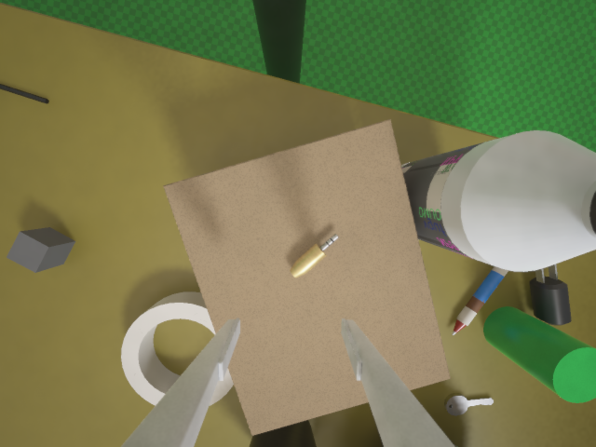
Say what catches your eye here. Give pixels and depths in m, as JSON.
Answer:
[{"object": "key", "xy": [462, 403], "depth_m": 0.256}, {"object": "cube", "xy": [40, 249], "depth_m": 0.203}, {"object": "plug", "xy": [311, 258], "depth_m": 0.153}, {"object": "bottle", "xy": [507, 200], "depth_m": 0.105}, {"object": "pen", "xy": [479, 298], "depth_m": 0.237}, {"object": "cylinder", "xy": [544, 353], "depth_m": 0.194}]

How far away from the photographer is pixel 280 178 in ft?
0.51

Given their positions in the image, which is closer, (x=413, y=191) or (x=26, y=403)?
(x=413, y=191)

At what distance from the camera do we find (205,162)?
0.22 meters

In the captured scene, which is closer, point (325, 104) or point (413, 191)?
point (413, 191)

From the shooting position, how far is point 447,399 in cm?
25.7

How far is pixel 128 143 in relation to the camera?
0.22 meters

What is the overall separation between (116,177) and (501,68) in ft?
4.14

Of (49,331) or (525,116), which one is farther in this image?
(525,116)

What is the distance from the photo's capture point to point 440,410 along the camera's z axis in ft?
0.86

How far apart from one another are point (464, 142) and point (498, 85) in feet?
3.30

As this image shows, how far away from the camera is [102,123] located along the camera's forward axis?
0.22 metres

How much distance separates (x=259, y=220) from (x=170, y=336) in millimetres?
173

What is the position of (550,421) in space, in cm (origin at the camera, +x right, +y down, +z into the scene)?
(27.5, 21.5, 26.6)

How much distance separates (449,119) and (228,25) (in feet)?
2.86

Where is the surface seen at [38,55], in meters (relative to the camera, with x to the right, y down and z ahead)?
(-0.222, -0.144, 0.209)

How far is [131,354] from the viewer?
21.8 cm

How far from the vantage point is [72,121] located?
0.709 feet
